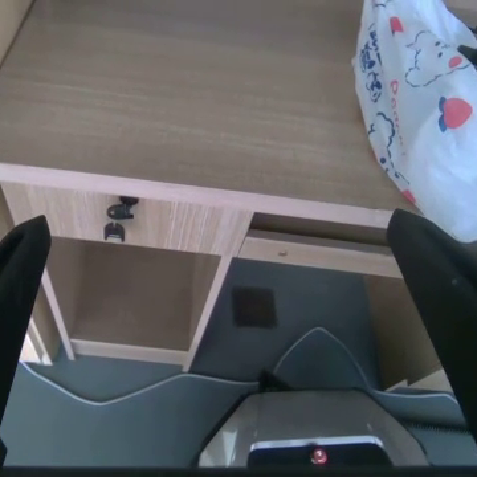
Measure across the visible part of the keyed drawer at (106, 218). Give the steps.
Real span ≈ 28.7 cm
Endpoints: (9, 207), (244, 234)
Apparent span = sqrt((244 - 9)^2 + (234 - 207)^2) = 237 px
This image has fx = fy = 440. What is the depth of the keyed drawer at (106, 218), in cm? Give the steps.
Distance = focal length * real span / apparent span = 440 * 28.7 / 237 = 53.3 cm
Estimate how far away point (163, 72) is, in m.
0.55
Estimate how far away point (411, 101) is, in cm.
41.6
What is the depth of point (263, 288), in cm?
121.8
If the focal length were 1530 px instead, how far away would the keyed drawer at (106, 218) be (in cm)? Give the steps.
Distance = focal length * real span / apparent span = 1530 * 28.7 / 237 = 185.3 cm
